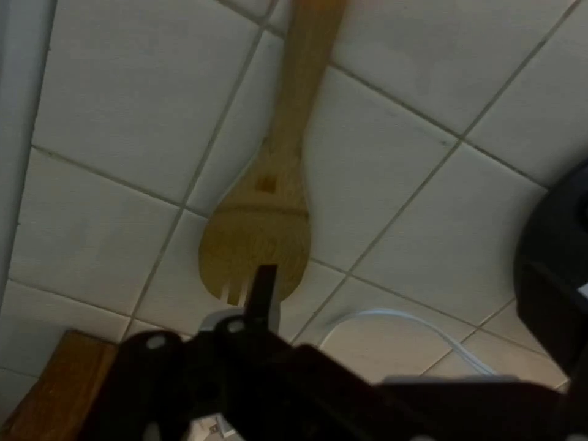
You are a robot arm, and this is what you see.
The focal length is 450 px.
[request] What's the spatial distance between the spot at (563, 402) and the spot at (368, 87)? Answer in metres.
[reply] around 0.170 m
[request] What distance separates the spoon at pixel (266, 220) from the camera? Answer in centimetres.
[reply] around 25.7 cm
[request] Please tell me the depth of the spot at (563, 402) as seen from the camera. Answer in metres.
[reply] around 0.076 m
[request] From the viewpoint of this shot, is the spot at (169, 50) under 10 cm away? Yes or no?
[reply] no
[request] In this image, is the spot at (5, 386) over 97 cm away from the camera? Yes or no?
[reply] no
